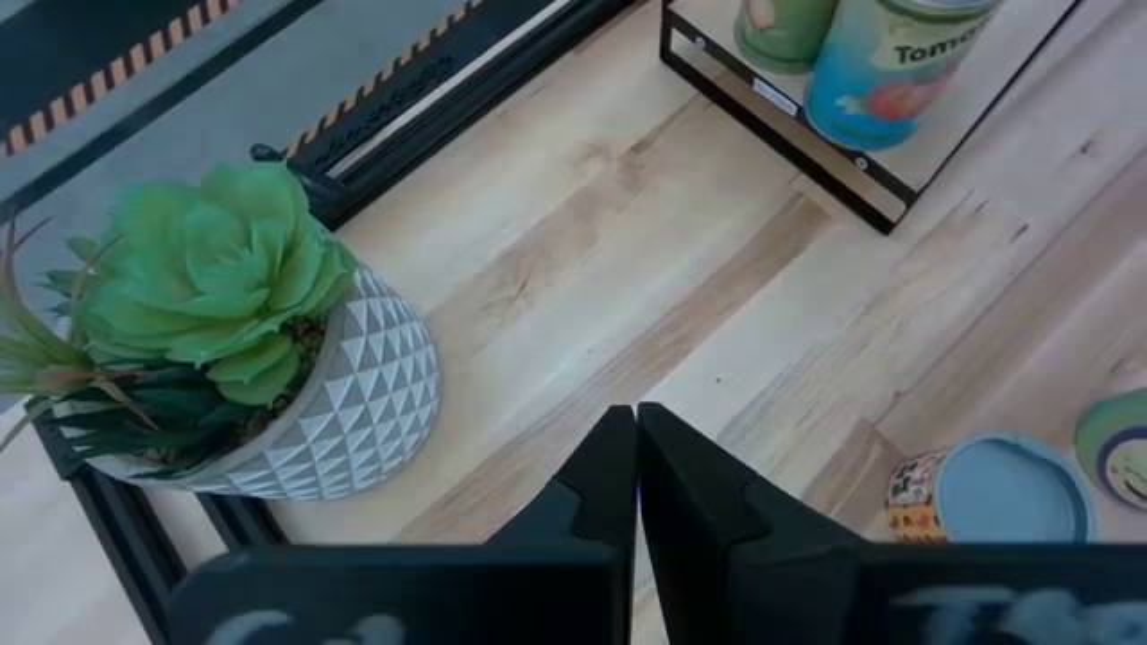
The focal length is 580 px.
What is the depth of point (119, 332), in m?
0.202
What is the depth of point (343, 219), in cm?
39.7
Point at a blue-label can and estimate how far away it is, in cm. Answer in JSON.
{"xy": [898, 43], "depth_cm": 26.6}
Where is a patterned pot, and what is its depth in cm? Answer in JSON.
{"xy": [348, 432], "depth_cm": 26.2}
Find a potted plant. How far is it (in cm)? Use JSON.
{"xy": [237, 377], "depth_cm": 20.1}
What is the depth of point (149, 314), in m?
0.206
